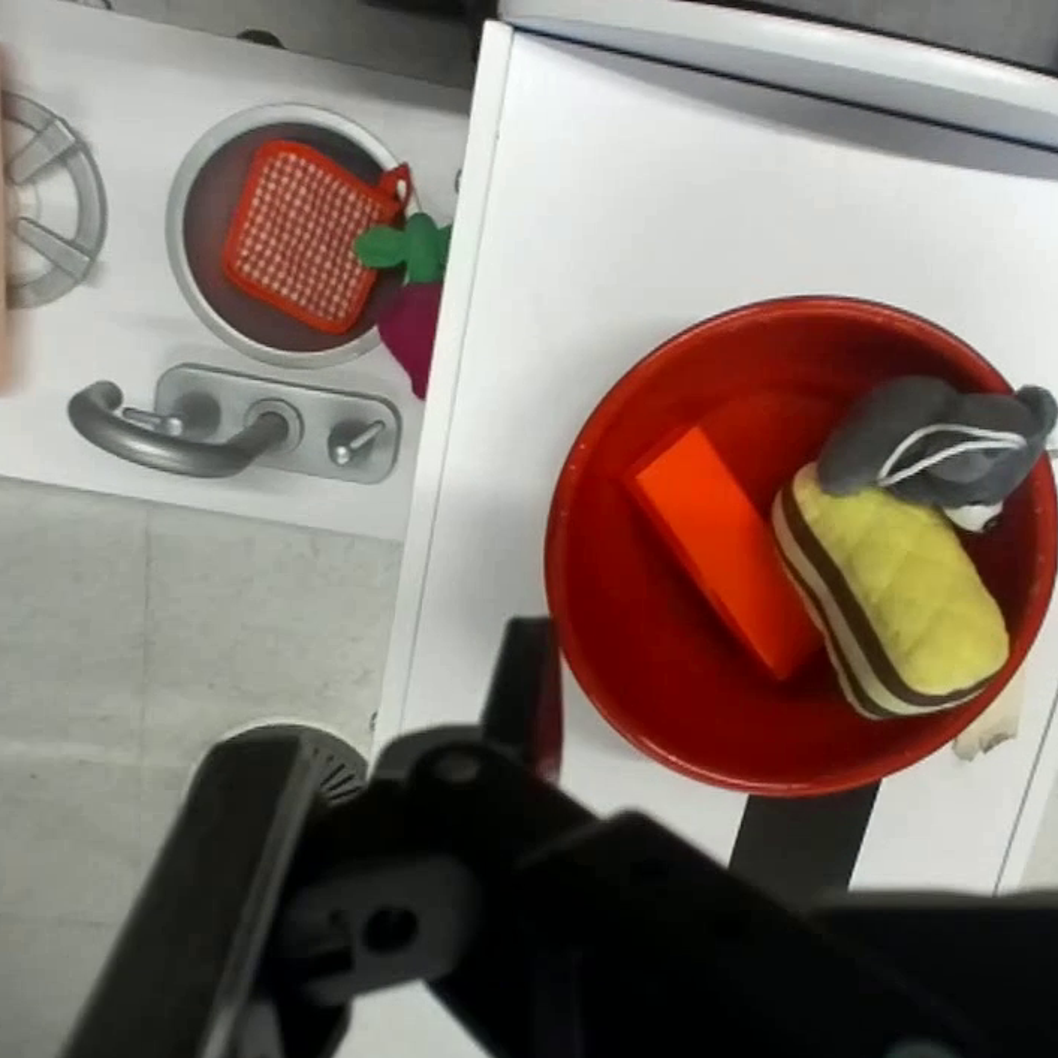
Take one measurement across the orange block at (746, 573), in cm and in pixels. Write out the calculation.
Real size ≈ 9.1 cm
Edges: (660, 451), (805, 657)
Size in pixels = √((805 - 660)² + (657 - 451)²) = 252 px
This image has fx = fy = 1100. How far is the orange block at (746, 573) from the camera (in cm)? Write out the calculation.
Distance = focal length × real size / size in pixels = 1100 × 9.1 / 252 = 39.7 cm
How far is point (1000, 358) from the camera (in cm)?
38.1
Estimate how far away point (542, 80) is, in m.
0.345
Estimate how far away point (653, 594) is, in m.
0.389
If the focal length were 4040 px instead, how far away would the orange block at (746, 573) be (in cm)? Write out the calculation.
Distance = focal length × real size / size in pixels = 4040 × 9.1 / 252 = 145.9 cm
